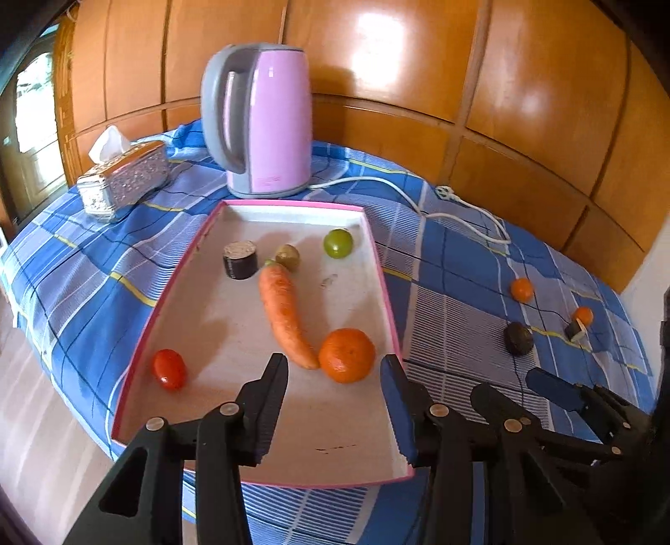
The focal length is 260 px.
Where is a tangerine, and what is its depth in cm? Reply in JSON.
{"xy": [347, 351], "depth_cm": 16.3}
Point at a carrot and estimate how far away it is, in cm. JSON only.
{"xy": [277, 292], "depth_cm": 20.0}
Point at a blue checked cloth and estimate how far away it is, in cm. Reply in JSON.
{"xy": [461, 282], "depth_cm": 29.4}
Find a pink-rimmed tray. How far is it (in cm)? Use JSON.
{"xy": [333, 434], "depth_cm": 15.3}
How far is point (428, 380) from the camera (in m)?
0.191
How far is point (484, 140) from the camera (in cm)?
38.7
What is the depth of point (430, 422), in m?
0.072
